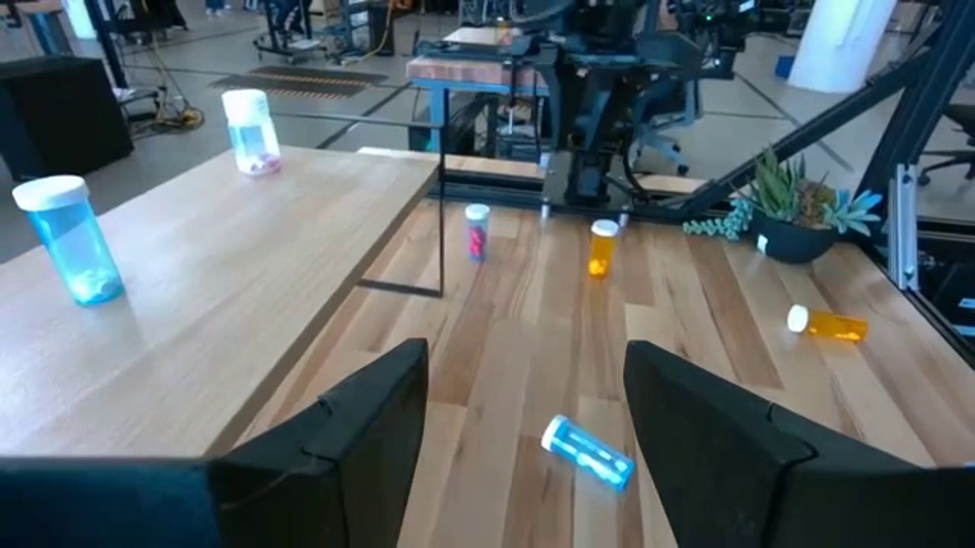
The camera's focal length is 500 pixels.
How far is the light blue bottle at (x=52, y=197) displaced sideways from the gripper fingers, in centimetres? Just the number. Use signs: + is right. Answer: -21.2
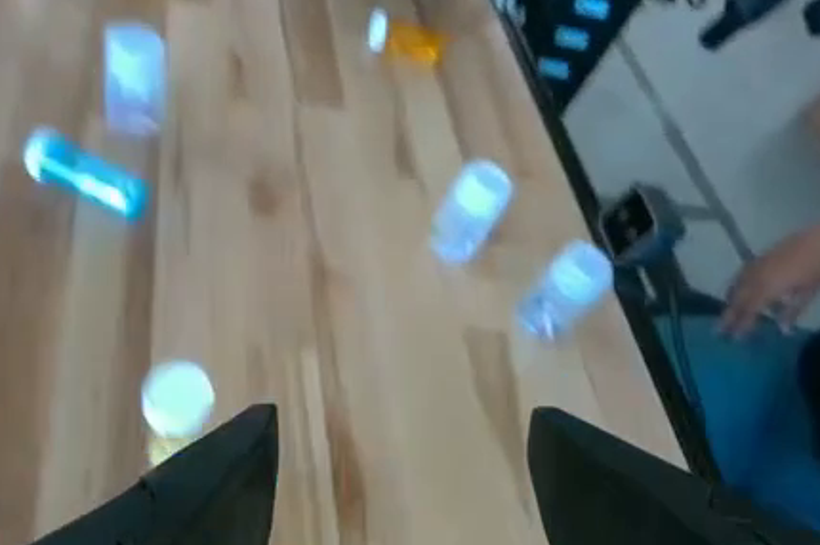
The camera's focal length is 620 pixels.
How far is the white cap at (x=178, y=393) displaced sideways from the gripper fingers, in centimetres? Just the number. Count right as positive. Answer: -8.1
